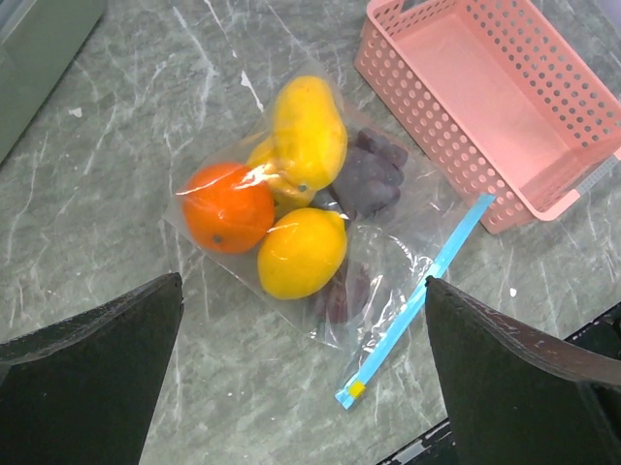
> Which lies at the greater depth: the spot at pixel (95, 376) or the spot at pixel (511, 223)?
The spot at pixel (511, 223).
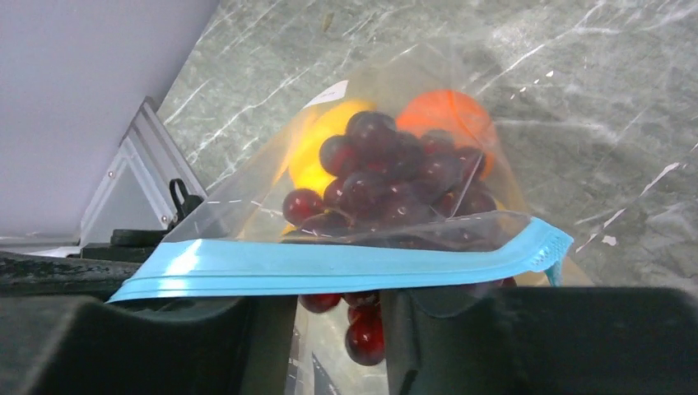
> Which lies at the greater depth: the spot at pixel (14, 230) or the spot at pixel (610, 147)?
The spot at pixel (14, 230).
